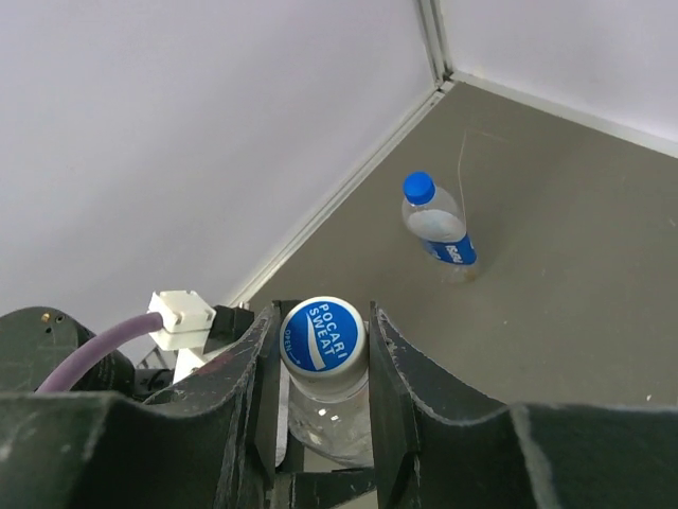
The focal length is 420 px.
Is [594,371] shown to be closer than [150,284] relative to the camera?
Yes

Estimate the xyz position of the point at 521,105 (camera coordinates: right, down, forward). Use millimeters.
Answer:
(311, -259, 702)

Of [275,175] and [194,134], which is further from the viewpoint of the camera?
[275,175]

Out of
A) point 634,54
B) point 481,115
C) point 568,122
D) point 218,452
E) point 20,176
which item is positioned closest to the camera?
point 218,452

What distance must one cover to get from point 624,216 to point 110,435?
66.1cm

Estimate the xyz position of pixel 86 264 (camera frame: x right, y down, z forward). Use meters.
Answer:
(-0.361, 0.009, 0.588)

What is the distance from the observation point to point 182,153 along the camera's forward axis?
59.2cm

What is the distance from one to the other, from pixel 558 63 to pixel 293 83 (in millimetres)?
408

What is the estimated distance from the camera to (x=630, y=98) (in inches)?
22.98

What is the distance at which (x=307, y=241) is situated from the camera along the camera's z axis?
742mm

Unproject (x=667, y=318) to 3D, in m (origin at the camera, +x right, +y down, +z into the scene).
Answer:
(0.386, 0.071, 0.481)

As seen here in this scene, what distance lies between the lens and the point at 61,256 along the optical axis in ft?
1.839

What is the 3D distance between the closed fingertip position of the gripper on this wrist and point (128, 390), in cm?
12.9

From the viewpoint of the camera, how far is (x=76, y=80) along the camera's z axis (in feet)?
1.530

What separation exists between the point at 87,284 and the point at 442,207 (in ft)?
1.692

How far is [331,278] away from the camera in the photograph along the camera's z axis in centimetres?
68.7

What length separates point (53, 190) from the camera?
20.12 inches

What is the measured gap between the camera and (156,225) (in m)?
0.627

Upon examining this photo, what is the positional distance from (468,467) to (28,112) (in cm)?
57.3

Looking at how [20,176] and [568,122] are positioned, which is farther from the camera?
[568,122]

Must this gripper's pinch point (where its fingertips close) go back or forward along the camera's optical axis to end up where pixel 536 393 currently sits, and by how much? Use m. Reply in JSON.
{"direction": "forward", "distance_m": 0.349}

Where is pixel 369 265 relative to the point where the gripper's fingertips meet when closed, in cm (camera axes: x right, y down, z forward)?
(5.2, -0.8, 52.1)

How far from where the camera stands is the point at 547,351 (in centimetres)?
51.4

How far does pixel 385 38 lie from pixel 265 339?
0.729 metres

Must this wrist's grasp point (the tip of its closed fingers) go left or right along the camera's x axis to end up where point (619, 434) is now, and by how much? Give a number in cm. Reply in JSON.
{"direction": "right", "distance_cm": 2.6}

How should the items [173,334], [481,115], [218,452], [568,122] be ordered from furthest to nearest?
[481,115] → [568,122] → [173,334] → [218,452]

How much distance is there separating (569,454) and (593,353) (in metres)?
0.553
